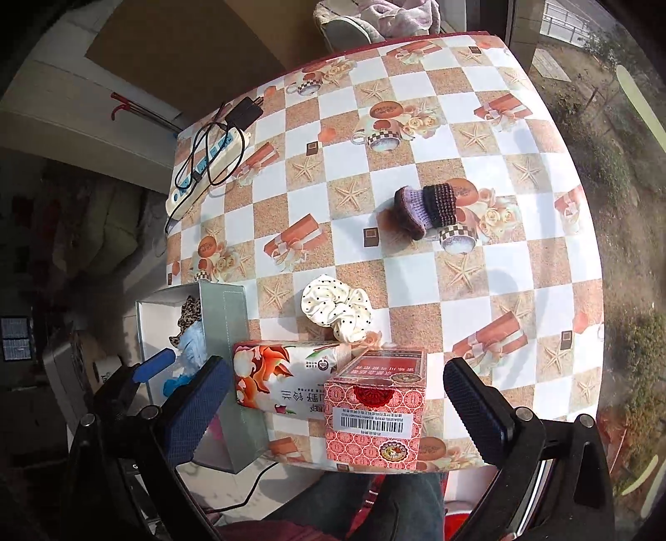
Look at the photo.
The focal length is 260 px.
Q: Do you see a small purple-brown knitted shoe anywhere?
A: yes
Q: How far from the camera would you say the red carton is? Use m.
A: 0.173
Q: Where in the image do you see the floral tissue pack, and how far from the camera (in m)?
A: (x=287, y=379), 0.292 m
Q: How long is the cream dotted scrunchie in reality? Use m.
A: 0.091
